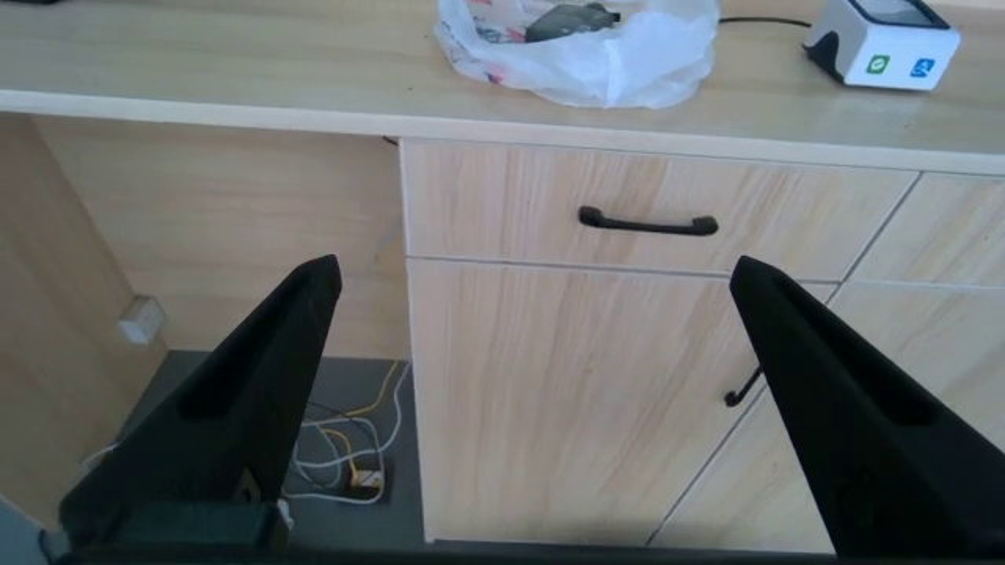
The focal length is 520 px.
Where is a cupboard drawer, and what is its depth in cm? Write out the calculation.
Pixel: (497, 196)
Edge pixels: (406, 197), (878, 226)
Size in pixels = √((878 − 406)² + (226 − 197)²) = 473 px
Physical size ≈ 44.4 cm
Distance from the camera = focal length × physical size ÷ size in pixels = 520 × 44.4 ÷ 473 = 48.8 cm
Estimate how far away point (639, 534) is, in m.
1.010
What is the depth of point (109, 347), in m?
1.146
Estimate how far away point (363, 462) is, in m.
1.192
